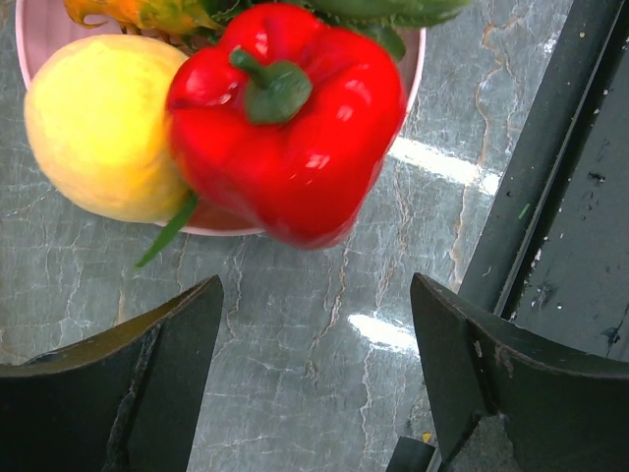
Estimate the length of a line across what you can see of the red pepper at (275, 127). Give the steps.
Physical span ~ 6.7 cm
Endpoints: (232, 211), (328, 27)
Apparent span = sqrt((328 - 232)**2 + (211 - 27)**2) = 208 px
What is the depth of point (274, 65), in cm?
11.2
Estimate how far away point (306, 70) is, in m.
0.119
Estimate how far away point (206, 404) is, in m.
0.226
